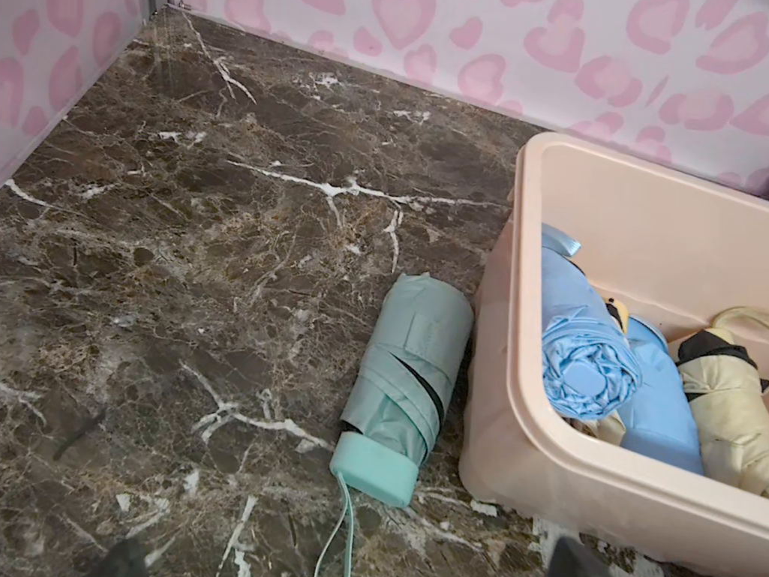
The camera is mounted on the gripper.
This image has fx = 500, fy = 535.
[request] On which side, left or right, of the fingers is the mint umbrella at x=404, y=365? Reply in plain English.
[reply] Aligning the TCP with the mint umbrella at x=404, y=365 requires a shift to the right.
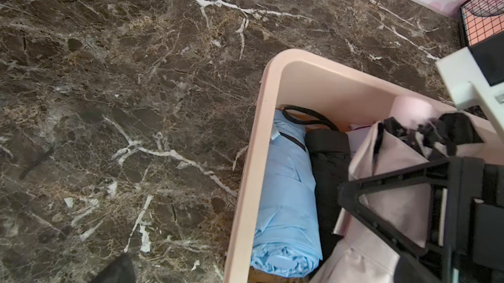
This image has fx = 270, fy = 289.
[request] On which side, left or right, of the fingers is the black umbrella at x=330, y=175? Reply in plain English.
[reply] Aligning the TCP with the black umbrella at x=330, y=175 requires a shift to the right.
